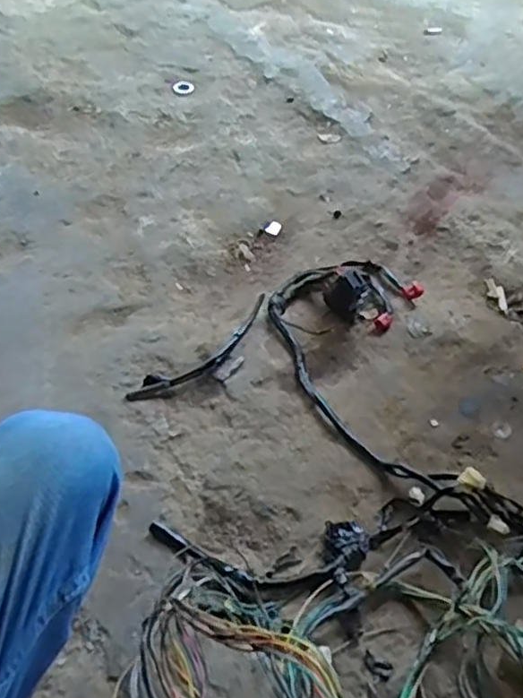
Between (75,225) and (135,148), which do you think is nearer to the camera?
(75,225)

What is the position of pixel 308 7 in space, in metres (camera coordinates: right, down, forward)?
(0.125, -0.906, 1.713)

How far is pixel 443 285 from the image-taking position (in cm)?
113.8

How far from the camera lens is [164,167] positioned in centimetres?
125.4

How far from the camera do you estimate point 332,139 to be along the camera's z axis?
1.340 meters

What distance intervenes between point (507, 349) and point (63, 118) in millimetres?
971

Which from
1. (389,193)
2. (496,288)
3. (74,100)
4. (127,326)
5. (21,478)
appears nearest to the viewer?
(21,478)

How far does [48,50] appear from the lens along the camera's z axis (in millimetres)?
1471

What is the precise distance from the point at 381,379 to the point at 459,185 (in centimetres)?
51.4

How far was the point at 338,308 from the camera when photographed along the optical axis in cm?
104.9

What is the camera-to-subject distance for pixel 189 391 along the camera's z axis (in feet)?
3.125

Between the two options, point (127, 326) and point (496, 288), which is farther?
point (496, 288)

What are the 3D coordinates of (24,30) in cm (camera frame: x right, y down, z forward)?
(-53.9, -72.3, 147.3)

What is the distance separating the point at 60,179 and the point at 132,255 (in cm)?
24.9

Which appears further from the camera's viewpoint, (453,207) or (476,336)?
(453,207)

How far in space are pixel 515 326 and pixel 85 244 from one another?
0.728 m

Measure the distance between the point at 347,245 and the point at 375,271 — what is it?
0.277ft

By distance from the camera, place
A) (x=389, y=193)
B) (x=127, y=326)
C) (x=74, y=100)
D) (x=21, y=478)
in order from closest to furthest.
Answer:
(x=21, y=478)
(x=127, y=326)
(x=389, y=193)
(x=74, y=100)

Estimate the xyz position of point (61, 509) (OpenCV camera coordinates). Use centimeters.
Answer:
(-13.6, 10.8, 46.1)

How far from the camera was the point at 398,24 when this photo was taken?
1710 millimetres

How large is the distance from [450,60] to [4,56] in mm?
1052

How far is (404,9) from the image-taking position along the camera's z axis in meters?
1.768

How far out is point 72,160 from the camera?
1.246 meters
